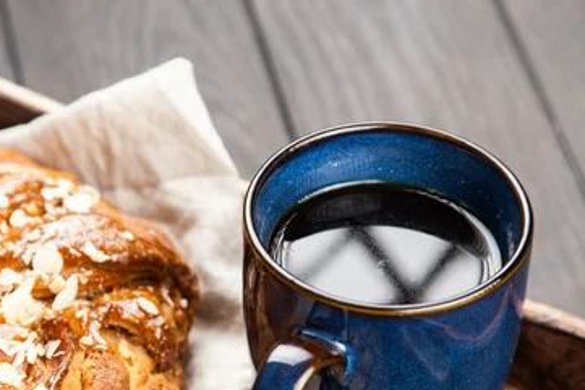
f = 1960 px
Q1. The black coffee is how far from the camera, in mm? Leave out the unit.
A1. 614

Q2. Give the depth of the point at (350, 190) relative to the camera. I need it in mm. Leave out the unit.
A2. 633

Q3. Taking depth into account, what's the distance between the mug rim seen at (389, 309) and the black coffee seen at (384, 245), in mm? Leave out the unit.
A3. 55

